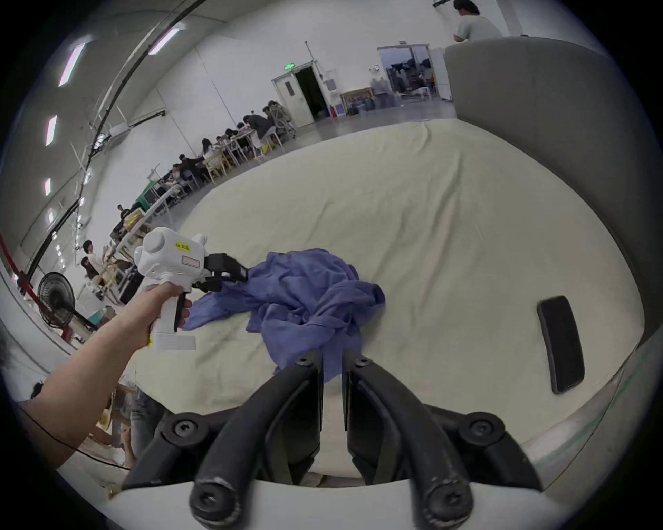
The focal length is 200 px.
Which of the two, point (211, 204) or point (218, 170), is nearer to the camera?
point (211, 204)

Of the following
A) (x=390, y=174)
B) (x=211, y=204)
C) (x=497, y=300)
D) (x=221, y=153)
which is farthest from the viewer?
(x=221, y=153)

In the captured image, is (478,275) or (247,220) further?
(247,220)

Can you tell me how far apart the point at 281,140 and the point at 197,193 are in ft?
9.538

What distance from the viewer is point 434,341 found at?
0.777 ft

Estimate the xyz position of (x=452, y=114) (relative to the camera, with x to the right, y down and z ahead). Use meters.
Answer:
(2.576, -3.214, 2.820)

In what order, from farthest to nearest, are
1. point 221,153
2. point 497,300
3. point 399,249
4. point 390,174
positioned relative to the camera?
point 221,153 → point 390,174 → point 399,249 → point 497,300

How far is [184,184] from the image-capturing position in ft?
15.505

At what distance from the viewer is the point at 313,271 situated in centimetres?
33.4

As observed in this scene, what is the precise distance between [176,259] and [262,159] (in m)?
4.577

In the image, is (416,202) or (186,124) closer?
(416,202)

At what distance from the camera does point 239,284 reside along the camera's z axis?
0.365 meters

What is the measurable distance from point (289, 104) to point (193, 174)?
3819mm

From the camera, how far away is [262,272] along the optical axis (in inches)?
14.93

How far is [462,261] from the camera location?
295 millimetres

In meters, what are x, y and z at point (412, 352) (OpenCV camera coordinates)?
(0.112, 0.120, 0.238)

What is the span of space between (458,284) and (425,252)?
0.088m

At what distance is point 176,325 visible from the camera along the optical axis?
0.799 ft

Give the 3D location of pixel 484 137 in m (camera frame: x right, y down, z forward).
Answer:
(0.692, -0.579, 0.581)

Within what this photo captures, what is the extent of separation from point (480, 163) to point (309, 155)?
849 mm

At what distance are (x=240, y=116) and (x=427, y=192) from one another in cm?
773.3

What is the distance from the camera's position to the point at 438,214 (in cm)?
38.1

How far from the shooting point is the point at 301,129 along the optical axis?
5.402 m
